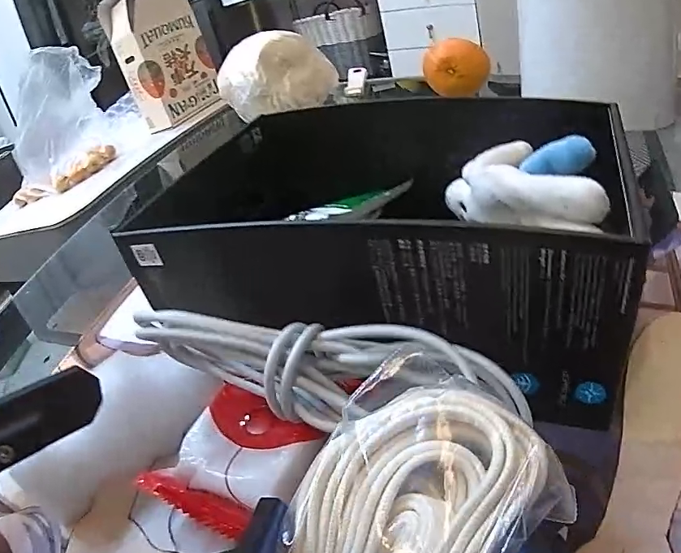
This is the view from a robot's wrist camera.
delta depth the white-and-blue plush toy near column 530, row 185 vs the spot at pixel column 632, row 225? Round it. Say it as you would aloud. Four centimetres
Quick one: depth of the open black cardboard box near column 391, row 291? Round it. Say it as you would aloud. Fourteen centimetres
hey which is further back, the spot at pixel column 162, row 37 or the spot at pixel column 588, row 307 The spot at pixel column 162, row 37
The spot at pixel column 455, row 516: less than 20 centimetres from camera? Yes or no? Yes
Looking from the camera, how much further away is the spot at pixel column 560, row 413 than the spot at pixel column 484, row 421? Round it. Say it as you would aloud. Four centimetres
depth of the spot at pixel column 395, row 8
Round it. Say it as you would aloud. One hundred sixty-four centimetres
